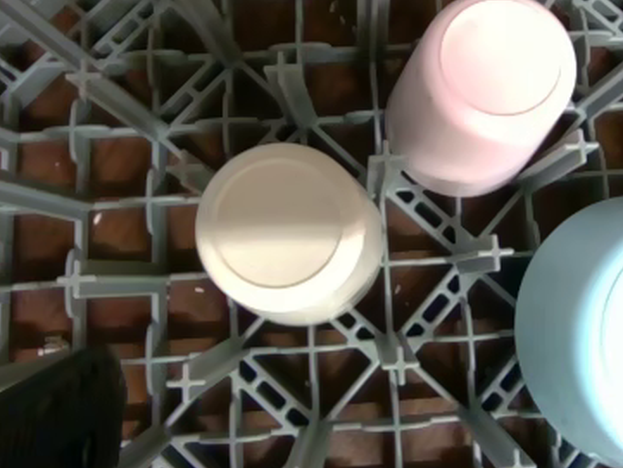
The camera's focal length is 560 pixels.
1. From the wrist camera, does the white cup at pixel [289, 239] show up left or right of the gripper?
The white cup at pixel [289, 239] is positioned to the gripper's left.
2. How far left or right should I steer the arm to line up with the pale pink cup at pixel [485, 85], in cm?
To be in line with the pale pink cup at pixel [485, 85], the fingertips should slide 3.4cm right.
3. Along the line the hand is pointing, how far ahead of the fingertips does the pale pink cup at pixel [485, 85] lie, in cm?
For the fingertips to be even with the pale pink cup at pixel [485, 85], the arm must advance 12.6cm.
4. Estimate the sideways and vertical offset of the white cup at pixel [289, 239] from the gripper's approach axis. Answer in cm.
To center the white cup at pixel [289, 239] on the tool axis, the gripper moves 3.4cm left and 2.4cm down.
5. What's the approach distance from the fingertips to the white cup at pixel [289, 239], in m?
The forward offset of the white cup at pixel [289, 239] from the gripper's fingertips along the approach axis is 0.091m.
